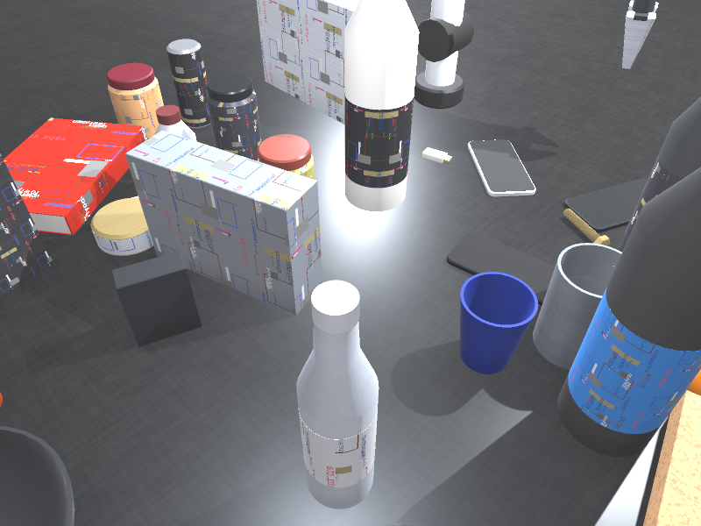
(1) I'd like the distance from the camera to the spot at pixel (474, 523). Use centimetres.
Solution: 47.2 cm
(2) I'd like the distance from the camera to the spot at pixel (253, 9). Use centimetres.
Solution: 137.9 cm
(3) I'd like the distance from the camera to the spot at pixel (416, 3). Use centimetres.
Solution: 140.8 cm
